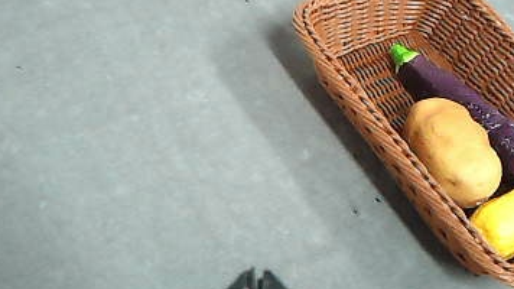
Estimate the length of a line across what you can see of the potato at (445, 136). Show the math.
True size ≈ 9.4 cm
Edges: (417, 101), (491, 194)
Size in pixels = √((491 - 417)² + (194 - 101)²) = 119 px
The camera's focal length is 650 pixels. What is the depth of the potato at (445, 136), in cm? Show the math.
Depth = focal length · true size / size in pixels = 650 · 9.4 / 119 = 51.3 cm
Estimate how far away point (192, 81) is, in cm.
56.4
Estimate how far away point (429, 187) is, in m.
0.47
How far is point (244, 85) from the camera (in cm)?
57.4
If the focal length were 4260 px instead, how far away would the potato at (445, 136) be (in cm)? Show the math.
Depth = focal length · true size / size in pixels = 4260 · 9.4 / 119 = 336.5 cm
